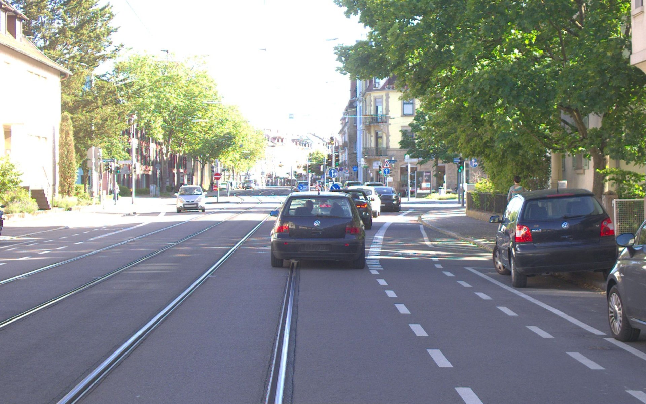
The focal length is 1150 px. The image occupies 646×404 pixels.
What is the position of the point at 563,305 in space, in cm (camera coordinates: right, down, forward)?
(319, 140, 1517)

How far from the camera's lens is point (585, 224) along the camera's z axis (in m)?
17.2

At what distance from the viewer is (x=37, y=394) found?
8.48 m

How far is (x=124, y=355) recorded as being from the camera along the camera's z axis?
10373mm

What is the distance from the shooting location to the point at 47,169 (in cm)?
5220

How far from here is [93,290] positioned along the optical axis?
16.9 meters

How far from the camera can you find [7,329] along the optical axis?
1218 centimetres

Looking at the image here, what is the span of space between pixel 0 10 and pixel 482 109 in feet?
98.4

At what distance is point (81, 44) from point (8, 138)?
55.8 feet

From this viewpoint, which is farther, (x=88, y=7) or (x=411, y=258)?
(x=88, y=7)

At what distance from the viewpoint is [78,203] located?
5711cm

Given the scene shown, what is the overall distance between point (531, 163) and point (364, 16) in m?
11.1

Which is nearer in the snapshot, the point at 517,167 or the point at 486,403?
the point at 486,403

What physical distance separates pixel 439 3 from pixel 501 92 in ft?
8.43

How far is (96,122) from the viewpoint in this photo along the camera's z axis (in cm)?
6689

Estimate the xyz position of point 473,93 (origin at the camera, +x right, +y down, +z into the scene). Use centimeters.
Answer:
(357, -243, 2696)

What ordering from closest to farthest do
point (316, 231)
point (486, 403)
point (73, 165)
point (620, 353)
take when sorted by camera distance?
point (486, 403) < point (620, 353) < point (316, 231) < point (73, 165)

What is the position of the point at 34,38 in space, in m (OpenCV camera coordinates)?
(-15.18, -8.37, 61.09)

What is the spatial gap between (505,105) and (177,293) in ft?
51.3

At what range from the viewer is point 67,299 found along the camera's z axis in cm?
1560

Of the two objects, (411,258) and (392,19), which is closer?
(411,258)

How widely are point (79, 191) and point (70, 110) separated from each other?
184 inches

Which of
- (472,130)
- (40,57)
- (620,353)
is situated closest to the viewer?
(620,353)
